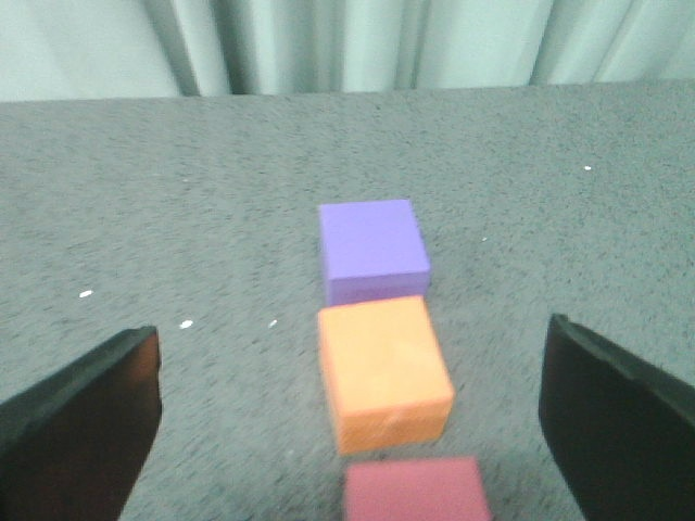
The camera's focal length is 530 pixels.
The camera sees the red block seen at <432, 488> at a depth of 9 inches.
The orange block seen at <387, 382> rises 2 inches from the tabletop.
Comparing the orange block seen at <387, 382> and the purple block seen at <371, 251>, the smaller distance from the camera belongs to the orange block.
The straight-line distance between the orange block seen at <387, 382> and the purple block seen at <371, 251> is 3 inches.
